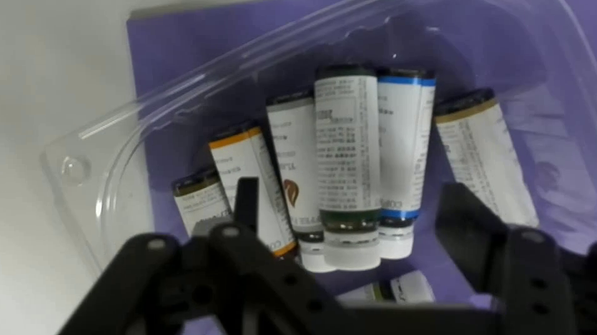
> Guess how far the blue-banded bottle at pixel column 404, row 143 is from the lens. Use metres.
0.179m
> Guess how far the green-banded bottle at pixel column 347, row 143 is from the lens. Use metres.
0.182m
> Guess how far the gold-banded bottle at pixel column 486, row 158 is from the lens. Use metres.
0.175m
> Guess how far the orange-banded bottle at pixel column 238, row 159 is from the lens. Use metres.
0.193m
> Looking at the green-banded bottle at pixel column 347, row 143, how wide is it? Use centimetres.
2.5cm
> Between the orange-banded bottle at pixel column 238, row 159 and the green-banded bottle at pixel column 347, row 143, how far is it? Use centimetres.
4.6cm
